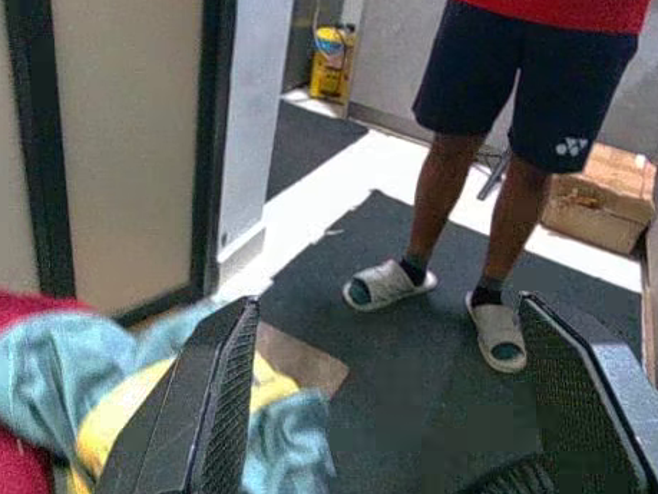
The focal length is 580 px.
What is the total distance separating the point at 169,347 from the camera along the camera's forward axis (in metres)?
0.268

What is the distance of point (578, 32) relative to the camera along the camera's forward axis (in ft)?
3.266

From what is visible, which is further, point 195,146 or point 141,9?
point 195,146

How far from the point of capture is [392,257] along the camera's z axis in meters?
1.555

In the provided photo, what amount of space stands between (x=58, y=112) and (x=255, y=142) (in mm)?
477

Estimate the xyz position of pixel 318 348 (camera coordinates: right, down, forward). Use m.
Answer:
(-0.023, 0.215, 1.247)

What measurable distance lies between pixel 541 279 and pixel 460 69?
28.13 inches

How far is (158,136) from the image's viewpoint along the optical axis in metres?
1.008

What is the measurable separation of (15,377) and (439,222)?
3.870 feet

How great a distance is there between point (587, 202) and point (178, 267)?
121.7cm

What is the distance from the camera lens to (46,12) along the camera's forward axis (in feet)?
2.475

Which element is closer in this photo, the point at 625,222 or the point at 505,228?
the point at 505,228

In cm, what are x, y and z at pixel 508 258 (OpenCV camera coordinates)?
(40.1, 2.6, 132.0)

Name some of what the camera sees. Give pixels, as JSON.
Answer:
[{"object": "cardboard box", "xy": [601, 194]}, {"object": "yellow bottle", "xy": [330, 57]}]

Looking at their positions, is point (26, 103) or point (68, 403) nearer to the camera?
point (68, 403)

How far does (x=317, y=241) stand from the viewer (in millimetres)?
1554

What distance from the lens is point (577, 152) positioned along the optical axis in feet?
3.657

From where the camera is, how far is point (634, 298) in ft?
5.210
